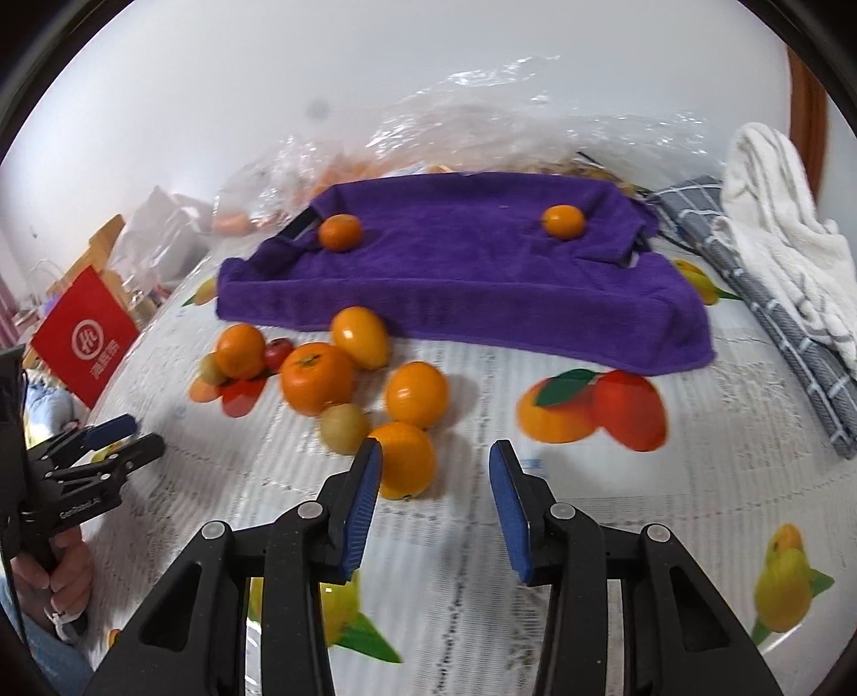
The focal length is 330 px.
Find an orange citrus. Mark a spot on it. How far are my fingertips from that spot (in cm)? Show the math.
Where the fingertips would meet: pixel (438, 455), depth ≈ 12.9 cm
Orange citrus: pixel (408, 453), depth ≈ 12.9 cm
Forward = object depth − fingertip depth = 12.9 − 12.9 = 0.0 cm
Right of the fingertips ≈ -1.2 cm
Down from the fingertips ≈ -0.1 cm
Total distance = √(forward² + right² + down²) = √(0.0² + (-1.2)² + (-0.1)²) = 1.2 cm
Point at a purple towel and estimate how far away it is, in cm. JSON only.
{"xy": [456, 257], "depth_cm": 25.4}
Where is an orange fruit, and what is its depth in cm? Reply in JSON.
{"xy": [316, 375], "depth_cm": 15.9}
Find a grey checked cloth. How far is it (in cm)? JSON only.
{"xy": [685, 209], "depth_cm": 22.7}
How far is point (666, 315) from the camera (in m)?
0.147
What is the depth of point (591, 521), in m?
0.070
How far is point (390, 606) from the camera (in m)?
0.110
